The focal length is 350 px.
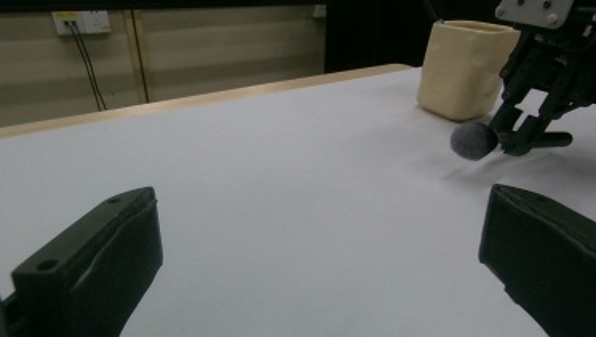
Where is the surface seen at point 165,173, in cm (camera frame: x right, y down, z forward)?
(-11.9, 0.4, 30.7)

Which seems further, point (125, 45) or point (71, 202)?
point (125, 45)

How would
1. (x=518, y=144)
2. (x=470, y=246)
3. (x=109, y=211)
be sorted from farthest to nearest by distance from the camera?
(x=518, y=144) > (x=470, y=246) > (x=109, y=211)

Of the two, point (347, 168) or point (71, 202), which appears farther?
point (347, 168)

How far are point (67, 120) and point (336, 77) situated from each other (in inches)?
17.97

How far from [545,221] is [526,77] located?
0.31m

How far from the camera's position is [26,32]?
44.16 inches

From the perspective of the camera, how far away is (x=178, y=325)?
0.590 feet

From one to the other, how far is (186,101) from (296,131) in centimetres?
21.6

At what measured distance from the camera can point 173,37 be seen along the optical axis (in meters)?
1.45

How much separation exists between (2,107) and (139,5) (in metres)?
0.65

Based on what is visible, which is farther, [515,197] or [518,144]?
[518,144]

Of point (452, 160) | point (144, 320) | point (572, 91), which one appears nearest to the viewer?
point (144, 320)

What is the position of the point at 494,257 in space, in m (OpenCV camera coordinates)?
(0.051, 0.023, 0.091)

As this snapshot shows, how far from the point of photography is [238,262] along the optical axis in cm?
22.0

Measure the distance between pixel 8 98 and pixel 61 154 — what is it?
1159mm

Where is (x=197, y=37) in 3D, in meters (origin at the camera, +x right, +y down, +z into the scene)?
(-0.442, -0.573, 1.514)

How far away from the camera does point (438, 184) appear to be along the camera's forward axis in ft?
1.04

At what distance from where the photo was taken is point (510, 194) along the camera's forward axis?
3.42 inches

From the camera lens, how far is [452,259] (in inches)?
9.29

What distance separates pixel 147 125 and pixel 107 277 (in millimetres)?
359

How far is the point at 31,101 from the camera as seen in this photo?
1.21 m

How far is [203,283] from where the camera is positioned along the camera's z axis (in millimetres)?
204
